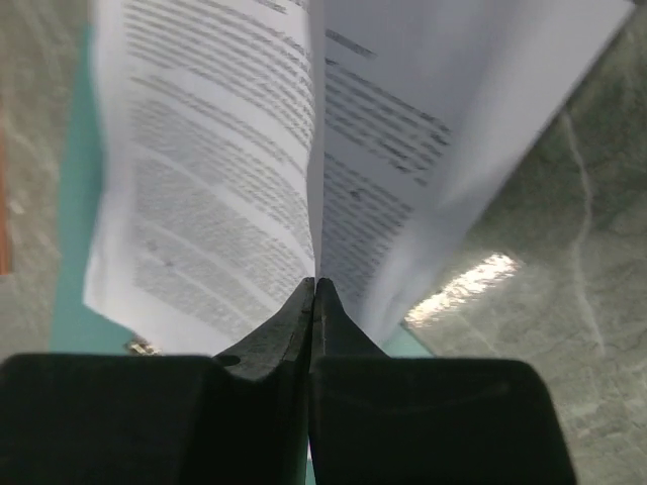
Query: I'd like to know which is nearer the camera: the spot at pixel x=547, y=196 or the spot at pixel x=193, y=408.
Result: The spot at pixel x=193, y=408, I think.
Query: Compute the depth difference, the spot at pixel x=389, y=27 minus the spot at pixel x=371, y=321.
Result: That's about -5.7 cm.
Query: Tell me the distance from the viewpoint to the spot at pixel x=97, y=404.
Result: I'd say 3.2 cm.
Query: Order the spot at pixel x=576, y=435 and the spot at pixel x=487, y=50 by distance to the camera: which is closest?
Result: Closer: the spot at pixel x=487, y=50
